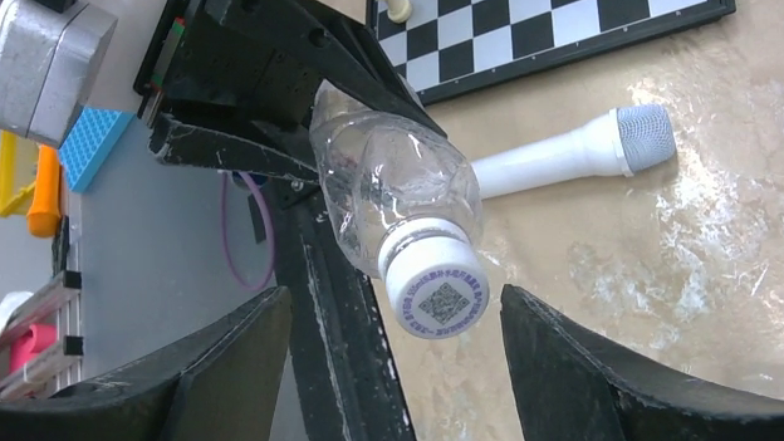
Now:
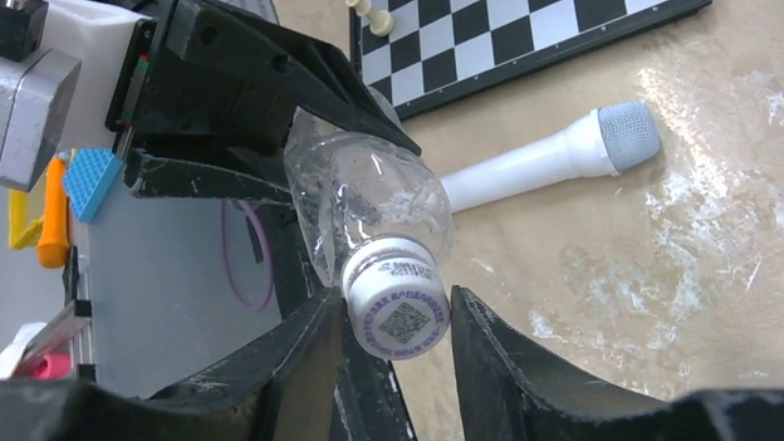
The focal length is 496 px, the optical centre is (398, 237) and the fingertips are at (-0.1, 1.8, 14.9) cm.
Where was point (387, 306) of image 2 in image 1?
[426, 285]
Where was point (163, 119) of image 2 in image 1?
[193, 86]
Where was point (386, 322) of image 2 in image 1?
[426, 301]
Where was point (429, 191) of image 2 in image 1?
[461, 176]
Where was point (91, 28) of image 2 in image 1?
out of view
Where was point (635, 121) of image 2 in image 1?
[653, 123]
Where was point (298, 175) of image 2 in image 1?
[327, 152]
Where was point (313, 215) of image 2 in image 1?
[344, 190]
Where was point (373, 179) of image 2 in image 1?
[410, 159]
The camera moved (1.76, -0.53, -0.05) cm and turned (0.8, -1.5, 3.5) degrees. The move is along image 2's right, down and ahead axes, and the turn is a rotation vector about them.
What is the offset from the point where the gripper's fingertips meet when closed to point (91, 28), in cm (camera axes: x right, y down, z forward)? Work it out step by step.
Same point in image 1: out of view, so can't triangulate
Depth by eye: about 17.9 cm
Right of the camera: about -11.3 cm
Down from the camera: about -7.7 cm
From the fingertips = (right, down, depth) - fingertips = (-11.3, -7.7, 17.9) - (-0.1, 1.8, 14.9) = (-11.2, -9.5, 3.0) cm
Is that point where the fingertips would close? no
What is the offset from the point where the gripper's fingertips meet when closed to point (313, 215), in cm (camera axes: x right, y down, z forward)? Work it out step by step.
Same point in image 1: (344, 190)
Lens distortion: small
Corrected for the turn = (344, 190) rotated by (-0.8, 1.5, -3.5) degrees = (355, 200)
Disparity in x = 355 - 313 = 42 px
Pixels from centre = 355 - 398 = -43 px
Depth = (focal length * move right - pixels from centre * move ahead) / disparity = (496 * 1.76 - (-43) * (-0.05)) / 42 = (872.96 - 2.15) / 42 = 870.81 / 42 = 20.7 cm
Right of the camera = (x - centre x) * depth / focal length = (313 - 398) * 20.7 / 496 = -3.5 cm
Down from the camera = (y - centre y) * depth / focal length = (215 - 237) * 20.7 / 496 = -0.9 cm
From the fingertips = (right, down, depth) - fingertips = (-3.5, -0.9, 20.7) - (-0.1, 1.8, 14.9) = (-3.4, -2.7, 5.8) cm
Is that point where the fingertips would close? no
